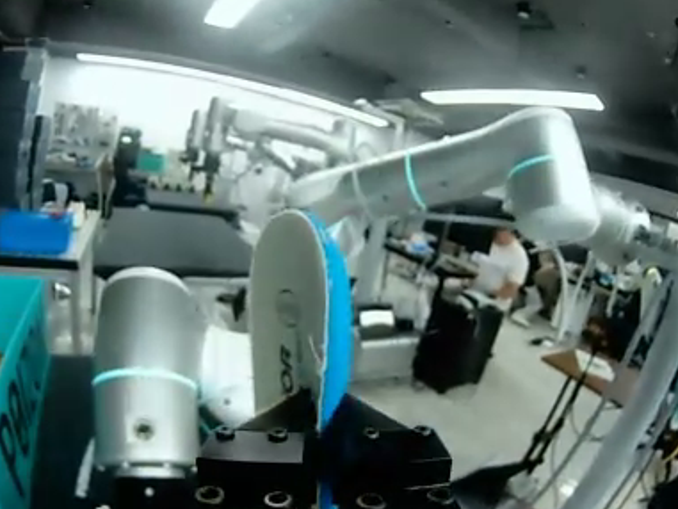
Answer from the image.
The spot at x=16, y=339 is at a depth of 0.332 m.
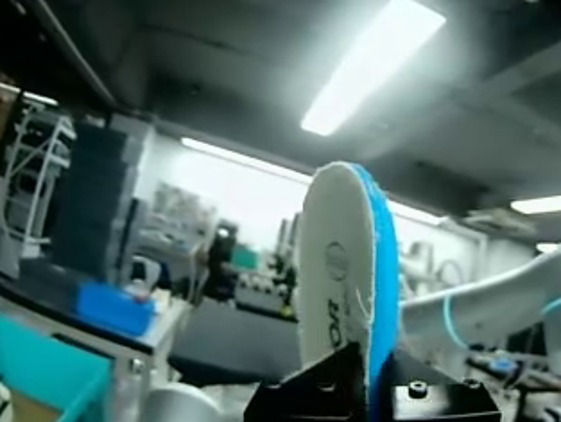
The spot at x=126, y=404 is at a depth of 1.760 m.
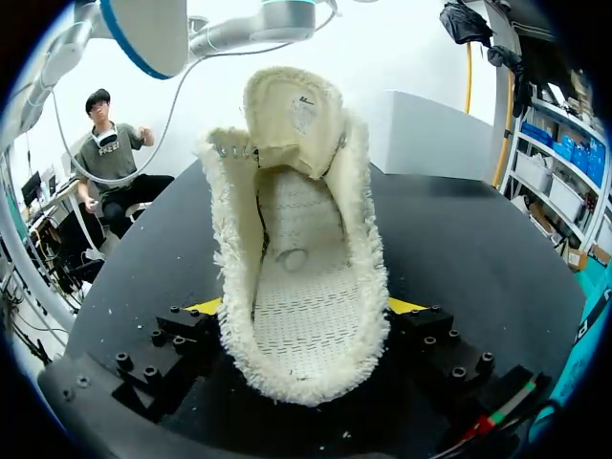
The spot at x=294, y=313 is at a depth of 0.104 m.
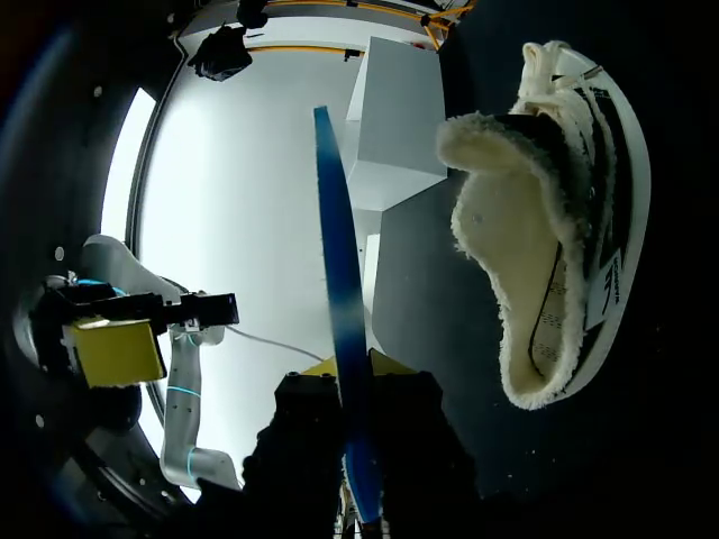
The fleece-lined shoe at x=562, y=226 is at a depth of 0.056 m.
